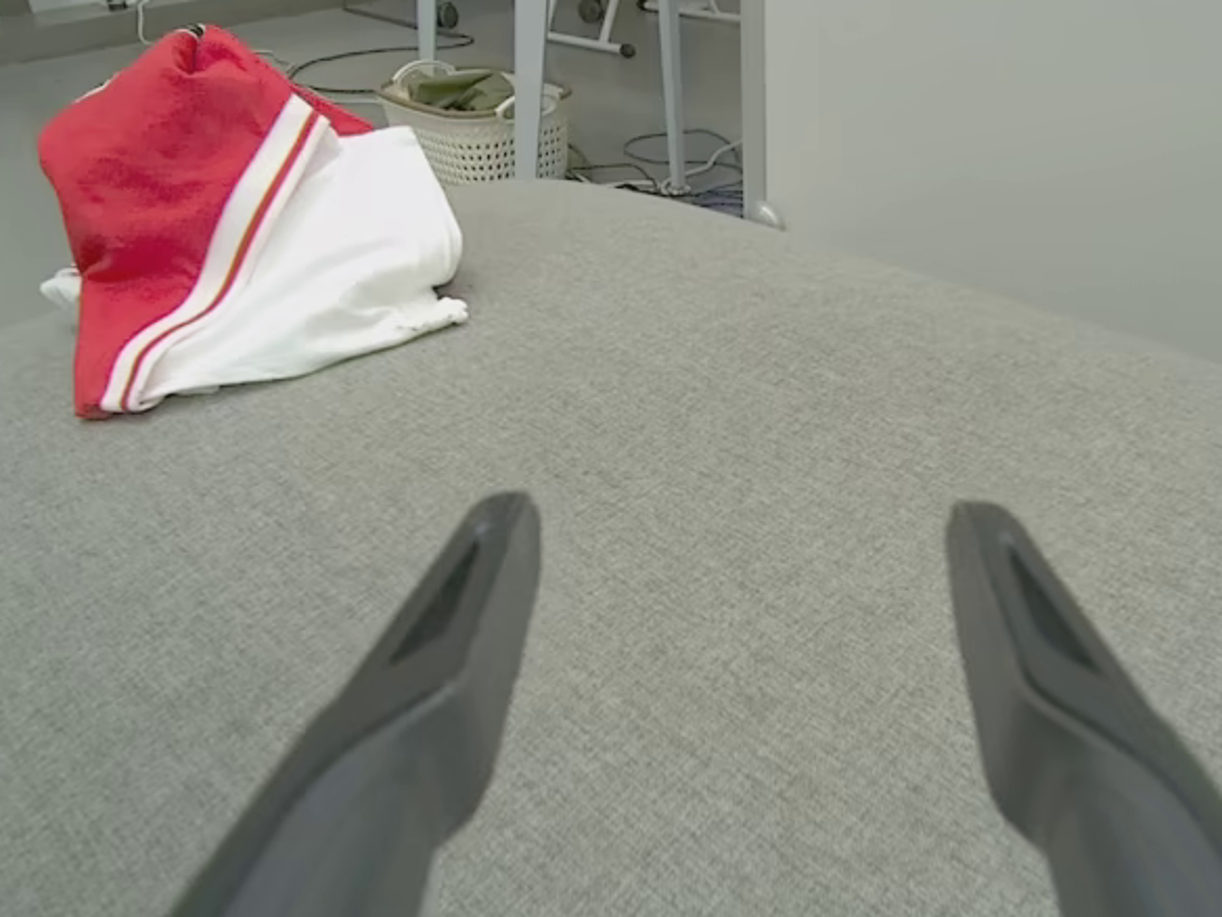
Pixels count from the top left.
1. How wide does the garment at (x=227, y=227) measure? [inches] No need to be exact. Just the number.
6
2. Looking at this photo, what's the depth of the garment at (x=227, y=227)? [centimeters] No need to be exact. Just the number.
40
